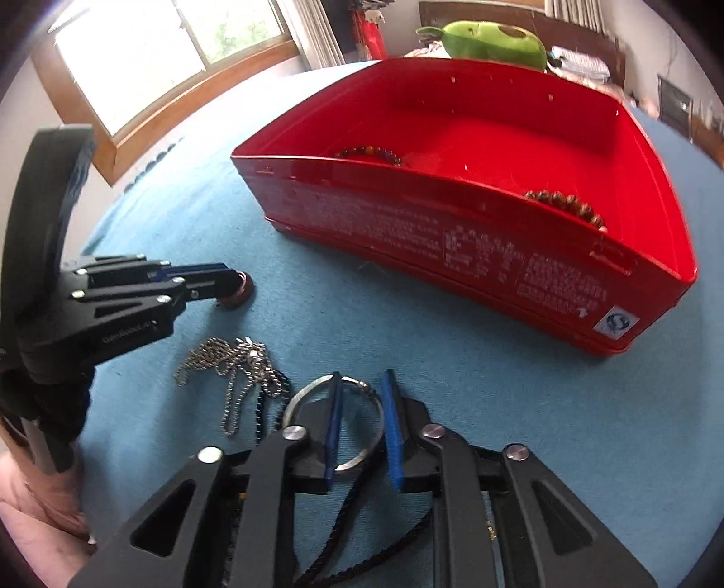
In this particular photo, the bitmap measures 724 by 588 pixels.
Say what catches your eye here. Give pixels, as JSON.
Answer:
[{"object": "silver ball chain", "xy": [236, 362]}, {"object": "brown ring", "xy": [243, 290]}, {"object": "thin silver bangle", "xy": [288, 408]}, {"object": "black cord", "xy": [343, 519]}]

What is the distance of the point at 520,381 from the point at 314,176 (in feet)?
0.431

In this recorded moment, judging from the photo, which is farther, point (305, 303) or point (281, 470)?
point (305, 303)

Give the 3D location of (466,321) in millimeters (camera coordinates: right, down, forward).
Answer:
(50, 6, 127)

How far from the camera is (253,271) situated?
0.582 ft

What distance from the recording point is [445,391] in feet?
0.373

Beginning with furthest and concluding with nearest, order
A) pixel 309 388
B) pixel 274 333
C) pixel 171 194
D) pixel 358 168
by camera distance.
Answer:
pixel 171 194 > pixel 274 333 > pixel 309 388 > pixel 358 168

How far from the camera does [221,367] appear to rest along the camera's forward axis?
0.147 meters

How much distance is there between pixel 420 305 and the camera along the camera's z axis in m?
0.137

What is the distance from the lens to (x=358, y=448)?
0.111m

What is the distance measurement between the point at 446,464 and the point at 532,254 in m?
0.074

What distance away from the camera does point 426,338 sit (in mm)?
128

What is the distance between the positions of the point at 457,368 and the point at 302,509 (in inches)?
3.82

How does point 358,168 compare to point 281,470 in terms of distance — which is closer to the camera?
point 281,470

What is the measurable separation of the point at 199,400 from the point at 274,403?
5.5 cm

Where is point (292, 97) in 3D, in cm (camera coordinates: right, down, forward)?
(-13.1, -39.7, 40.2)

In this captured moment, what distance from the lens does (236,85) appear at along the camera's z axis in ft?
3.545

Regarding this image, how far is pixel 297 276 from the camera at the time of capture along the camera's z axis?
0.540ft
